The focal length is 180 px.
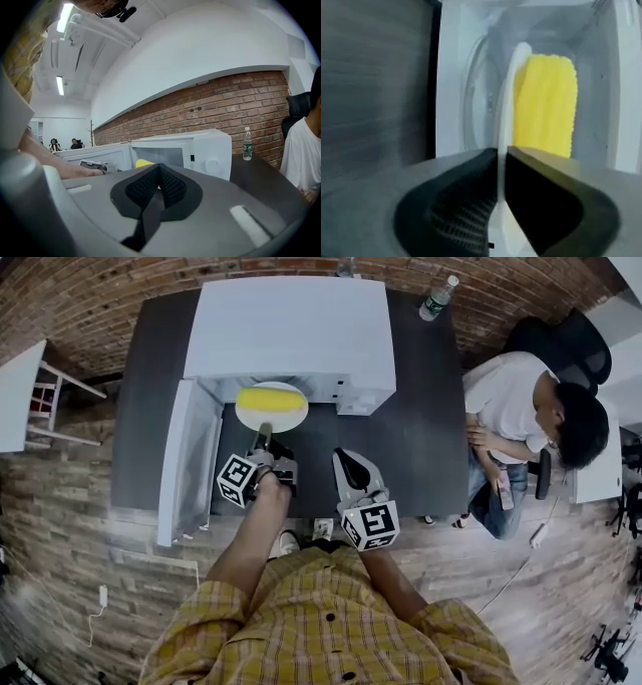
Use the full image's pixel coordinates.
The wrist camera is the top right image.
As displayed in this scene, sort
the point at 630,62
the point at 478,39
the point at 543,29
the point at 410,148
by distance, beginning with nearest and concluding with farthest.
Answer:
the point at 630,62
the point at 410,148
the point at 478,39
the point at 543,29

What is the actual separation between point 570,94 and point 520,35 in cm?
28.9

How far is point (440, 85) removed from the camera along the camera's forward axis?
20.9 cm

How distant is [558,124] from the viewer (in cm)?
14.0

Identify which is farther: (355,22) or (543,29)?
(543,29)

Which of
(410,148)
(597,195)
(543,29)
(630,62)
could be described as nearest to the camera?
(597,195)

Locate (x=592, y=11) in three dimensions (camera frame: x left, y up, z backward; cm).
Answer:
(-14.0, 13.7, -16.5)

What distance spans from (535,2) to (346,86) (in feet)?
0.687

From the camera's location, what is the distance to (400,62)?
16.9cm

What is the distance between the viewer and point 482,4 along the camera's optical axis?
181 millimetres

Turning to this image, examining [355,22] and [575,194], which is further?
[355,22]

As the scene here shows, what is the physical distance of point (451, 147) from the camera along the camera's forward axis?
0.225 metres

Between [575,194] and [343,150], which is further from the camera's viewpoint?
[343,150]

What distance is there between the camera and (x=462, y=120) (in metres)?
0.217

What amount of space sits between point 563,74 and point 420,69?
0.157 m

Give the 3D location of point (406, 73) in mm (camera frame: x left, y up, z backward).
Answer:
(81, 54, -181)

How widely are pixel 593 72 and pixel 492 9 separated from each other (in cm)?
22.3

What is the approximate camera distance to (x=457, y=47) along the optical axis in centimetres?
19.4

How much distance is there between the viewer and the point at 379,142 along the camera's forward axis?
16.7 centimetres

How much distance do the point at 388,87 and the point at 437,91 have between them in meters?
0.061

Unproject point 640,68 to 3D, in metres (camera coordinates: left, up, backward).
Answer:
(-0.159, 0.048, -0.135)

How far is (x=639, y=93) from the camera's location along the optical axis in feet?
0.465

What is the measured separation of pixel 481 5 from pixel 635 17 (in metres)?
0.180
